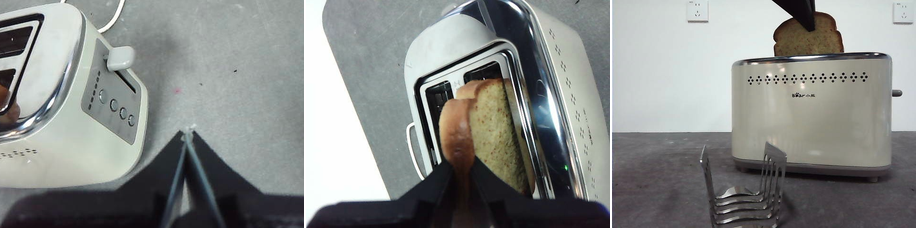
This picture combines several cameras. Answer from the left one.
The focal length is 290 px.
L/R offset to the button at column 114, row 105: 8.3 centimetres left
